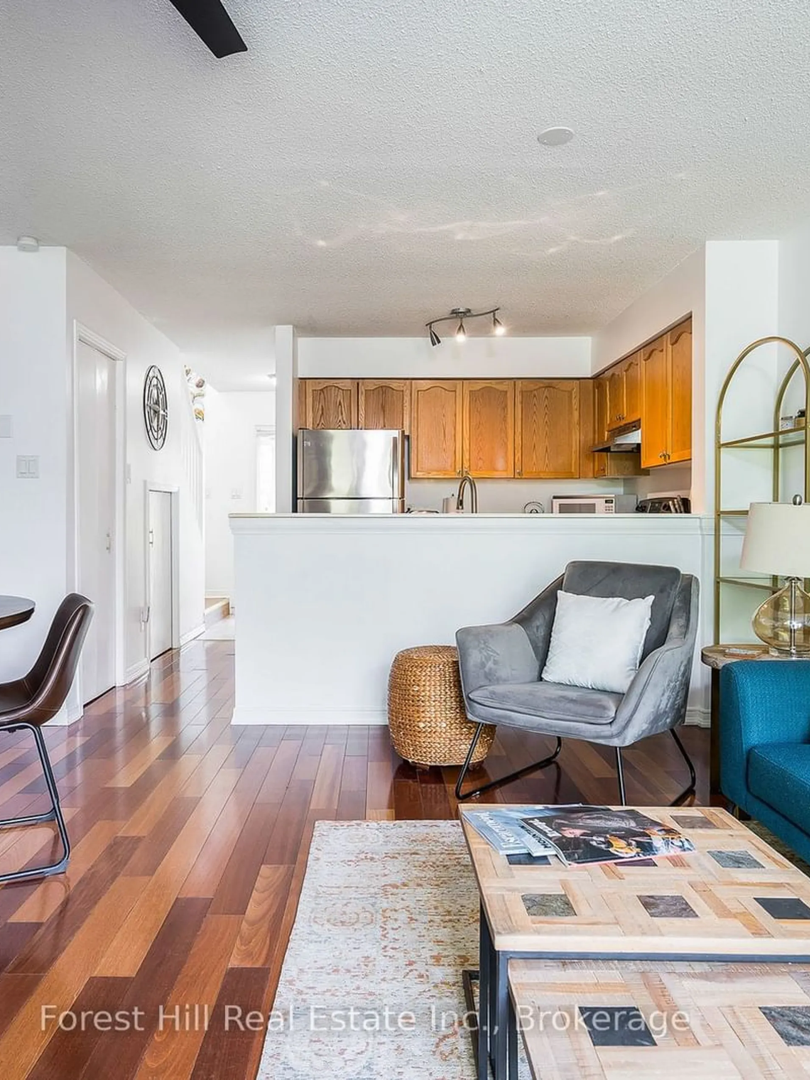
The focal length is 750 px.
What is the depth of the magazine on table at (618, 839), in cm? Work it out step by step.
Endpoints: (533, 835), (683, 835)
Physical span ≈ 31.4 cm
Apparent span = 683 - 533 = 150 px
Distance from the camera = focal length × physical span / apparent span = 750 × 31.4 / 150 = 157.0 cm
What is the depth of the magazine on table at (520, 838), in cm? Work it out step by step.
Endpoints: (463, 809), (602, 808)
Physical span ≈ 29.8 cm
Apparent span = √((602 - 463)² + (809 - 808)²) = 139 px
Distance from the camera = focal length × physical span / apparent span = 750 × 29.8 / 139 = 160.8 cm
